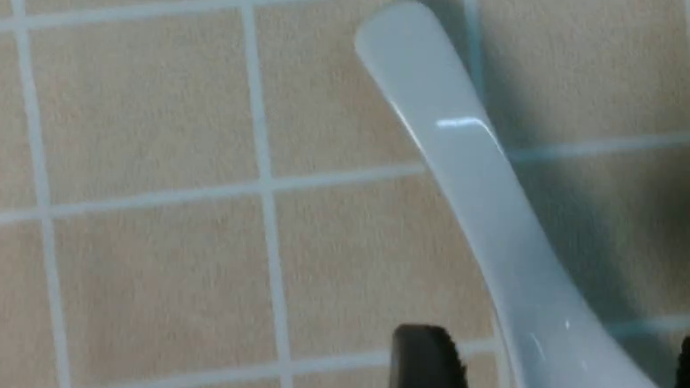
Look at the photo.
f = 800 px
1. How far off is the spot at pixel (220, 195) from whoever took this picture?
In camera coordinates, the spot at pixel (220, 195) has a depth of 16.6 centimeters.
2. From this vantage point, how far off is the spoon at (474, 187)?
The camera depth at the spoon at (474, 187) is 16.7 centimeters.
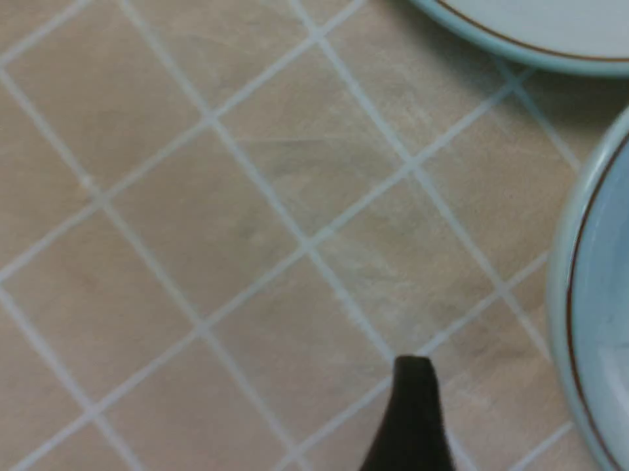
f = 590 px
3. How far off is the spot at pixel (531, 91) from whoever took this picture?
In camera coordinates, the spot at pixel (531, 91) has a depth of 17.9 centimeters.
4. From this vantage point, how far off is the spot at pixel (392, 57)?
The camera depth at the spot at pixel (392, 57) is 17.9 centimeters.
